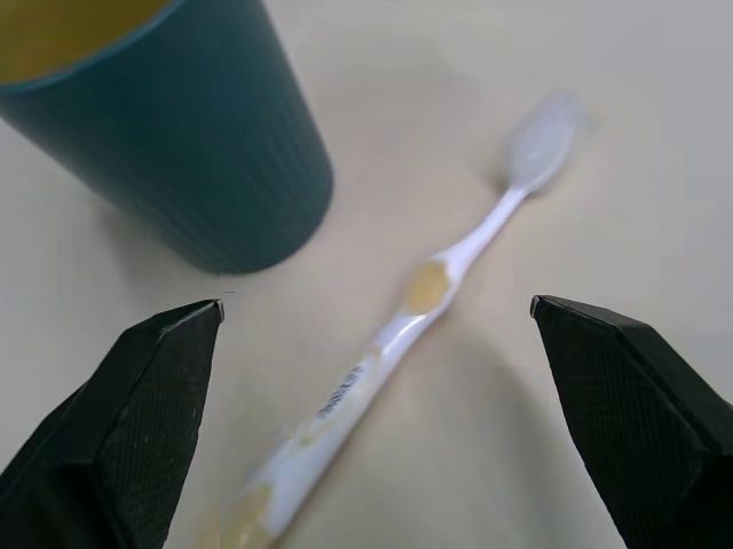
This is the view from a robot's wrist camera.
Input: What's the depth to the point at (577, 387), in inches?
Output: 3.3 in.
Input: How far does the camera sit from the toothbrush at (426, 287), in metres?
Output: 0.131 m or so.
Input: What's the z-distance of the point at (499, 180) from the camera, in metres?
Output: 0.151 m.
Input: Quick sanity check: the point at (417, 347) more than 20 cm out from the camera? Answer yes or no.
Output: no
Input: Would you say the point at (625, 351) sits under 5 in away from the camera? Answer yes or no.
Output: yes
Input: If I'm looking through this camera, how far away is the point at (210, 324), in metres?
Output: The camera is 0.094 m from the point at (210, 324).
